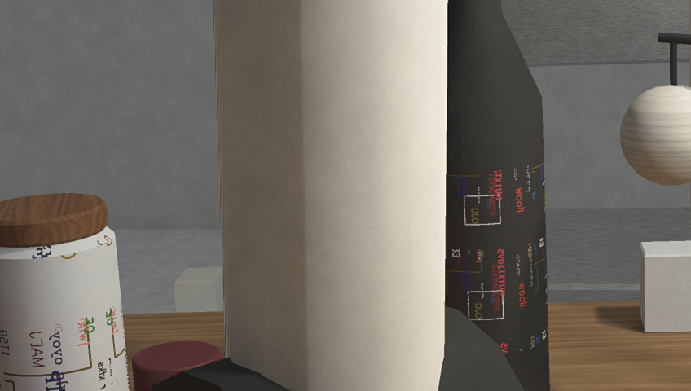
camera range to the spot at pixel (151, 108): 4024 mm
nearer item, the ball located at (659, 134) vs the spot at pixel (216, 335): The ball located at (659, 134)
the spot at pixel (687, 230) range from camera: 1897 mm
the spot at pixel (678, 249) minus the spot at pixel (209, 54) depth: -3002 mm
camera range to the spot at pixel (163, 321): 1042 mm
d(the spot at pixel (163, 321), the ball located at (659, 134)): 450 mm
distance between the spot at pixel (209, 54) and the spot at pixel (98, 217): 3235 mm
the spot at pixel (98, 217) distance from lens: 751 mm
